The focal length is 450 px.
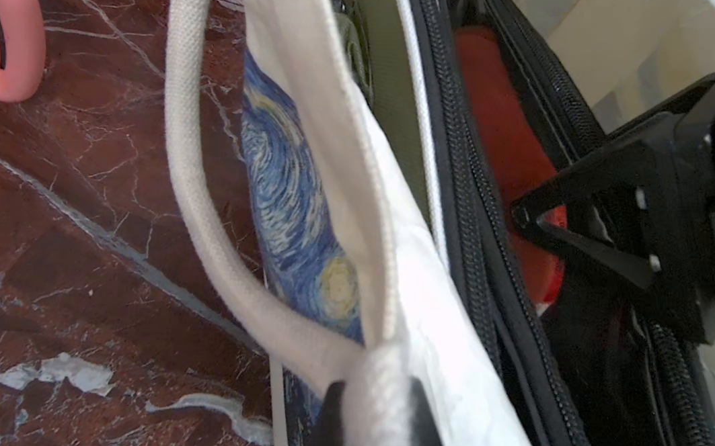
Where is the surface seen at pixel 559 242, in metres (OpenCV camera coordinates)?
(0.077, 0.006, 0.171)

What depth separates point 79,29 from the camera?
296 mm

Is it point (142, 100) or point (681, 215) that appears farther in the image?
point (142, 100)

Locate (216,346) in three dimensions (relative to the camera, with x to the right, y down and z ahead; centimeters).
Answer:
(-7.6, 6.1, 26.1)

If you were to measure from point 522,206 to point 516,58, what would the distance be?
0.190 feet

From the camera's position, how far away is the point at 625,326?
0.549 feet

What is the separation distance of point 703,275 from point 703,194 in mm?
25

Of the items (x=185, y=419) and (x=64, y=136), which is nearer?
(x=185, y=419)

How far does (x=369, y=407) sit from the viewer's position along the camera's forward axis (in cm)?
7.1

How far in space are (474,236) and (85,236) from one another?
220 millimetres

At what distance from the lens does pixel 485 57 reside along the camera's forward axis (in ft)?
0.609

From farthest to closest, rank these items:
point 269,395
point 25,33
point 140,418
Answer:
point 269,395
point 140,418
point 25,33

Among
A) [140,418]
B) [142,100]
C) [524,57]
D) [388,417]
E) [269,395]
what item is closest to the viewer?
[388,417]

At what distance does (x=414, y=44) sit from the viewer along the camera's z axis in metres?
0.135

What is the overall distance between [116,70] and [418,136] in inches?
10.01

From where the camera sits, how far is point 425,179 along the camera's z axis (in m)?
0.129

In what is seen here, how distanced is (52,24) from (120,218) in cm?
13.9

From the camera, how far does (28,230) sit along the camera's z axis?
0.801 ft

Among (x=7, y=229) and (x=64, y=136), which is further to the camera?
(x=64, y=136)

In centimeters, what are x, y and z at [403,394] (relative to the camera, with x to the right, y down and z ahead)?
(0.7, 2.4, 7.2)

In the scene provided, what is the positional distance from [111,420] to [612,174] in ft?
0.783

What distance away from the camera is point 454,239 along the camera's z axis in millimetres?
127

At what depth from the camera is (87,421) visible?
0.228m
